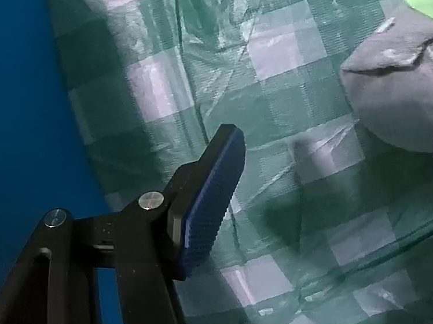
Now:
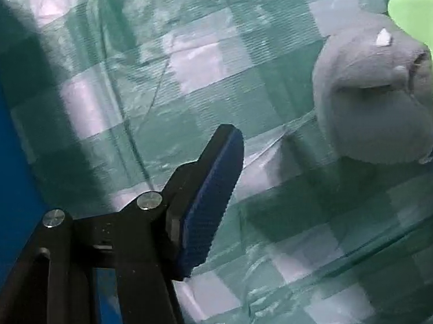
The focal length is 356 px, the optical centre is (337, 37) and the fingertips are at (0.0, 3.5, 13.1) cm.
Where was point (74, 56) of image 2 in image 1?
[146, 39]
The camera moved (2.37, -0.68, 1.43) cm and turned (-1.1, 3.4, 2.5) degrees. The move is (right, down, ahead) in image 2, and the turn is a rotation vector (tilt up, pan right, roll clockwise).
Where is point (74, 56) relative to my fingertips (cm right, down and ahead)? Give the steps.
In image 1: (146, 39)
Lens distortion: too large to triangulate
Estimated depth ≈ 13.7 cm
Right of the camera ≈ -12.7 cm
Down from the camera ≈ 0.9 cm
From the fingertips = (right, down, depth) - fingertips = (-12.7, 0.9, 13.7) - (0.0, 3.5, 13.1) = (-12.7, -2.6, 0.6) cm
Would closing now pinch that exact spot? no
